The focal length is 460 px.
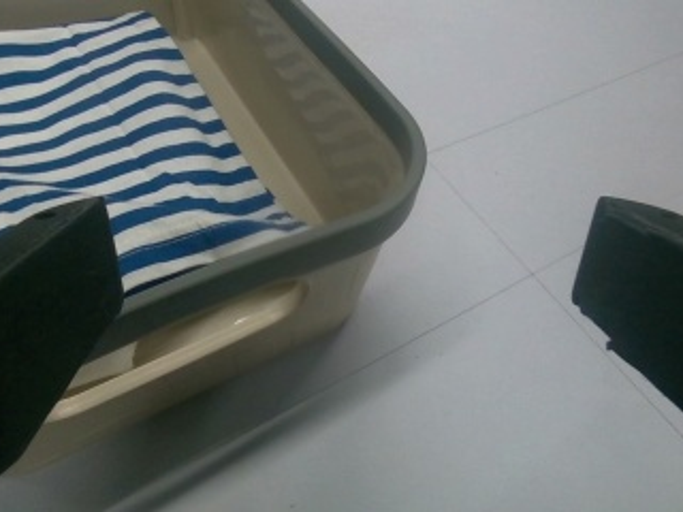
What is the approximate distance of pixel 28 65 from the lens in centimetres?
24.8

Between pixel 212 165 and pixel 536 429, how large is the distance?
0.19 metres

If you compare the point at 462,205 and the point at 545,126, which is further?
the point at 545,126

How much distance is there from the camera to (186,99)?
0.816 ft

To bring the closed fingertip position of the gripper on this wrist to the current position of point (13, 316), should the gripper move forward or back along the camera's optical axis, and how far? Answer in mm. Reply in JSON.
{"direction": "back", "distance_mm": 47}

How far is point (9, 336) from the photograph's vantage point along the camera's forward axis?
0.06m

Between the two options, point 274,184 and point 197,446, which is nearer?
point 197,446

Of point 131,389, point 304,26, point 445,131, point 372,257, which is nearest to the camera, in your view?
point 131,389

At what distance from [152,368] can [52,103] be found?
18.3 cm

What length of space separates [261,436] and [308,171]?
12.6cm

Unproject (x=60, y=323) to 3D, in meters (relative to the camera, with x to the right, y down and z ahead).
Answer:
(-0.044, 0.010, 0.069)

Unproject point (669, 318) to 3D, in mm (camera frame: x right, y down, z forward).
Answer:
(51, 10, 75)

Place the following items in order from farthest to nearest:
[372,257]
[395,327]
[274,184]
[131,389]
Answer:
[274,184] > [395,327] > [372,257] > [131,389]

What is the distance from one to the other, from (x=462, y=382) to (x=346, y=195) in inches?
3.73

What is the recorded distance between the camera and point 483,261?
0.775 feet

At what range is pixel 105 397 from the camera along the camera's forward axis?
131 mm

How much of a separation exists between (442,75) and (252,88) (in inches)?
5.41

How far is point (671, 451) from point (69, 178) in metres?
0.28

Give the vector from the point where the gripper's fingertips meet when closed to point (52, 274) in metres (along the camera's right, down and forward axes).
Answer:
(-0.043, 0.007, -0.040)

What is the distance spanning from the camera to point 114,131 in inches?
8.94

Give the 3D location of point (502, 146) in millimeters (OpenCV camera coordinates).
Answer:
(97, -67, 287)

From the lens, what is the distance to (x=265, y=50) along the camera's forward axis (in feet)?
0.75

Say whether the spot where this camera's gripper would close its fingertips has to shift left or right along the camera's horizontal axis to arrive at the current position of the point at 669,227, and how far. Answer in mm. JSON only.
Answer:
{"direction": "right", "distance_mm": 53}

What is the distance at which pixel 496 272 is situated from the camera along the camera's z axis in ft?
0.77

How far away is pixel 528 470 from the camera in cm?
18.2

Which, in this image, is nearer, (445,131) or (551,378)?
(551,378)

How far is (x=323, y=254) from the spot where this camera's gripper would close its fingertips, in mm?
24
